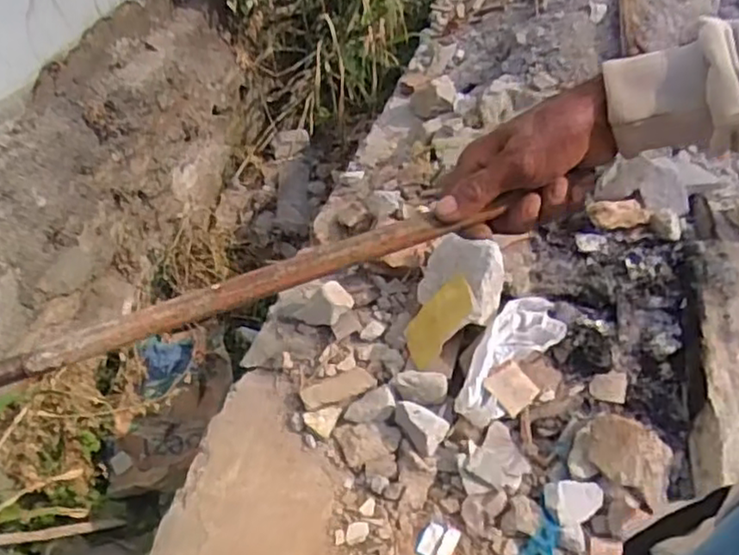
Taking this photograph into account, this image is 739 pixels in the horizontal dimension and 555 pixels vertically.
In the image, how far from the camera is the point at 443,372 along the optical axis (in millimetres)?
1627

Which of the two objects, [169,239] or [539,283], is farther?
[169,239]

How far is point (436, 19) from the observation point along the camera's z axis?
2.783m

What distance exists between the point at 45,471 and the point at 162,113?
116.0 centimetres

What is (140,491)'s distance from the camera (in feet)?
6.072

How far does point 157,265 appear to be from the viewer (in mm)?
2268

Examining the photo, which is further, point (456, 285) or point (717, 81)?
point (456, 285)

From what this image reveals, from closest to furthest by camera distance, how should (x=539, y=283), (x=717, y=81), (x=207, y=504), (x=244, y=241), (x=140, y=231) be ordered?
1. (x=717, y=81)
2. (x=207, y=504)
3. (x=539, y=283)
4. (x=140, y=231)
5. (x=244, y=241)

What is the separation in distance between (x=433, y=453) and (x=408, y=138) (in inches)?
43.72

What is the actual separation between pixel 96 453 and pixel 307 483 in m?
0.829

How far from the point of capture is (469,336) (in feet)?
5.291

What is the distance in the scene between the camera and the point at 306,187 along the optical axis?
2.694 m

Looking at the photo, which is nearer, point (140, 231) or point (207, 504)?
point (207, 504)

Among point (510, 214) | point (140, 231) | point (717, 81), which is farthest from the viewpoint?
point (140, 231)

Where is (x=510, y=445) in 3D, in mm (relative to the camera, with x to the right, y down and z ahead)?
(297, 359, 1491)

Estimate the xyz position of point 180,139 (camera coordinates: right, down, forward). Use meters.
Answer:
(-0.659, -0.481, 2.266)

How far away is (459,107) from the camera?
2185mm

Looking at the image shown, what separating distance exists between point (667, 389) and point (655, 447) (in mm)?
155

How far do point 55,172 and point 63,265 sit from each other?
0.261 meters

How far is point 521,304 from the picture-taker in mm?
1611

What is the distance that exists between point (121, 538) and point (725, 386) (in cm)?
153.6

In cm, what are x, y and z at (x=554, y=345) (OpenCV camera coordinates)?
(41.2, 15.3, 158.2)

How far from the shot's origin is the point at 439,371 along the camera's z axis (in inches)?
64.41
